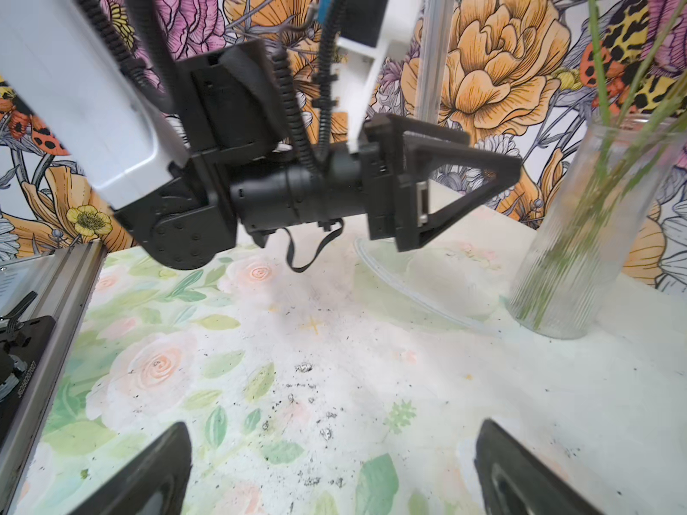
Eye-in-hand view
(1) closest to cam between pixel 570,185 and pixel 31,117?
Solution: pixel 570,185
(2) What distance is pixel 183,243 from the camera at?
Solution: 212 millimeters
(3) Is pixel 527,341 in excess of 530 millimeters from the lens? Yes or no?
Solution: no
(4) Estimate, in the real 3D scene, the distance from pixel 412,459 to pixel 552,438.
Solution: 122 millimeters
